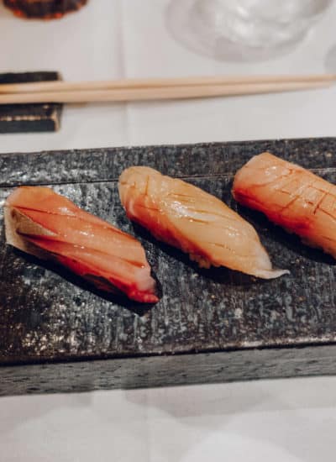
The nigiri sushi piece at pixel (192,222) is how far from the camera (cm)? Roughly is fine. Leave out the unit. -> 25
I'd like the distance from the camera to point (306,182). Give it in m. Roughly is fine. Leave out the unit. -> 0.26
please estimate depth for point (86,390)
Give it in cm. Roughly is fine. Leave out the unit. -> 27
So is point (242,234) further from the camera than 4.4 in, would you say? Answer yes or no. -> Yes
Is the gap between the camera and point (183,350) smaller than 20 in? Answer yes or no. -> Yes
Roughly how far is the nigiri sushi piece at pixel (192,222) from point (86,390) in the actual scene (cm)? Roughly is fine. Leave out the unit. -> 8
